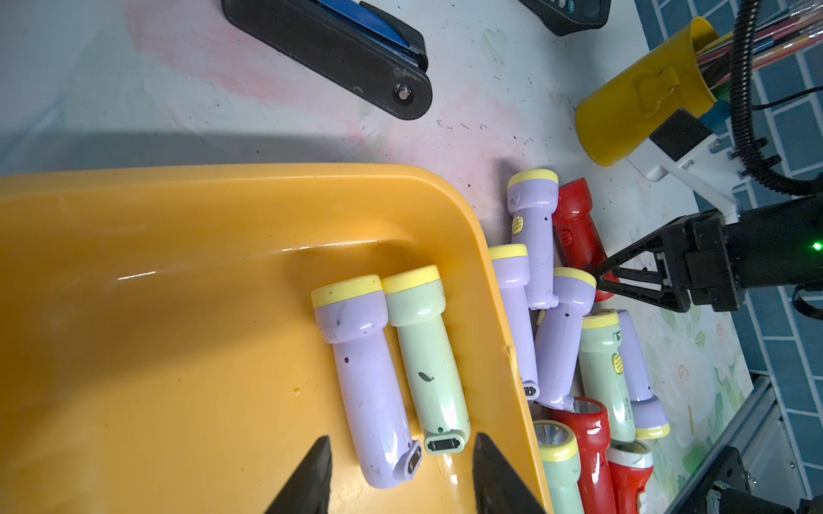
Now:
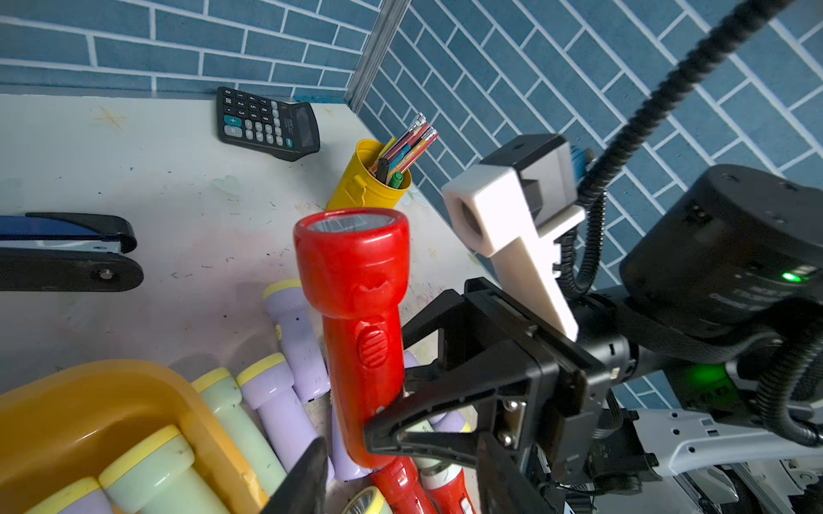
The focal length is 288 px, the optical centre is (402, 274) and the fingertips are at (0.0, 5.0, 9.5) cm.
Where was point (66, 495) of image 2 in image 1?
[361, 283]
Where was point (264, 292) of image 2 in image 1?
[514, 176]
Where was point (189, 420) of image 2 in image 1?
[463, 268]
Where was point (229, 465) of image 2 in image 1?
[493, 329]
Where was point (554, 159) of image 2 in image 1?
out of view
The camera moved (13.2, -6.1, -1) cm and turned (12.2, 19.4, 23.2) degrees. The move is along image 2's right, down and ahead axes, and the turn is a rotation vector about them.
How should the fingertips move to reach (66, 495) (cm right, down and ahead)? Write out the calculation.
Same point in image 1: (361, 283)
Lens distortion: small
Without the rotation = (361, 283) rotated by (-12.2, -19.4, -23.2) degrees = (273, 389)
Shift in x = 273 − 66 = 207 px
Pixels from centre = 273 − 402 = -129 px
Depth = (focal length × move right − pixels from centre × move ahead) ÷ shift = (288 × 13.2 − (-129) × (-1)) ÷ 207 = (3801.6 − 129) ÷ 207 = 3672.6 ÷ 207 = 17.7 cm
Right of the camera ≈ -20.8 cm
Down from the camera ≈ 12.7 cm
Offset = (right, down, depth) − fingertips = (-20.8, 12.7, 17.7) − (0.0, 5.0, 9.5) = (-20.8, 7.7, 8.2) cm
Between the fingers? no
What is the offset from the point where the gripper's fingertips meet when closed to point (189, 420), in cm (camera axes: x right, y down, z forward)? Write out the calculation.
Same point in image 1: (463, 268)
Lens distortion: small
Without the rotation = (463, 268) rotated by (-12.2, -19.4, -23.2) degrees = (372, 325)
Shift in x = 372 − 189 = 183 px
Pixels from centre = 372 − 402 = -30 px
Depth = (focal length × move right − pixels from centre × move ahead) ÷ shift = (288 × 13.2 − (-30) × (-1)) ÷ 183 = (3801.6 − 30) ÷ 183 = 3771.6 ÷ 183 = 20.6 cm
Right of the camera ≈ -15.3 cm
Down from the camera ≈ 9.7 cm
Offset = (right, down, depth) − fingertips = (-15.3, 9.7, 20.6) − (0.0, 5.0, 9.5) = (-15.3, 4.7, 11.1) cm
Between the fingers? no
